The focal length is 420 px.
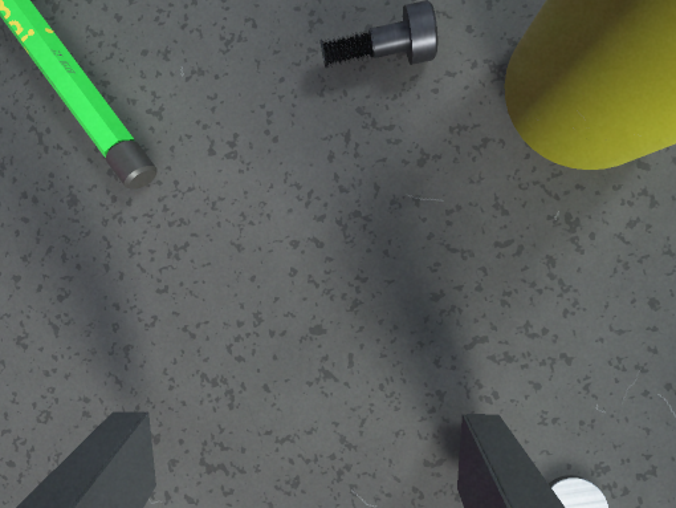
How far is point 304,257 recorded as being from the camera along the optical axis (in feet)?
0.419

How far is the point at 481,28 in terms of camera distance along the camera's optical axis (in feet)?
0.404

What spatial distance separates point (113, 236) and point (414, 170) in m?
0.096

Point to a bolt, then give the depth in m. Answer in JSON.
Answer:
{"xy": [390, 39], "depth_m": 0.115}

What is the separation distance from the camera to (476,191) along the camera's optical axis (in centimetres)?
12.3

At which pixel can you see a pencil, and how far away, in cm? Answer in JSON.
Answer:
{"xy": [78, 93], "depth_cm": 12.4}

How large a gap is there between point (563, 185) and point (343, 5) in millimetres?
84

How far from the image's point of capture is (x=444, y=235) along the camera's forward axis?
0.406 ft

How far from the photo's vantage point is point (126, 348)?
0.436ft

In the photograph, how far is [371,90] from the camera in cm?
12.6

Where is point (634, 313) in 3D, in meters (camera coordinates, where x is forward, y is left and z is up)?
(0.118, -0.084, -0.017)

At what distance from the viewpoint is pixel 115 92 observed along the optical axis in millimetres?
134

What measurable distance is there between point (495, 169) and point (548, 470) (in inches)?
3.46

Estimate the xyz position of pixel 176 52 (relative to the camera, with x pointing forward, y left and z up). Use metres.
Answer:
(0.132, 0.051, 0.063)

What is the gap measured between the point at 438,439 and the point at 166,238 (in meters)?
0.103

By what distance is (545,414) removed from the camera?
12.0 centimetres
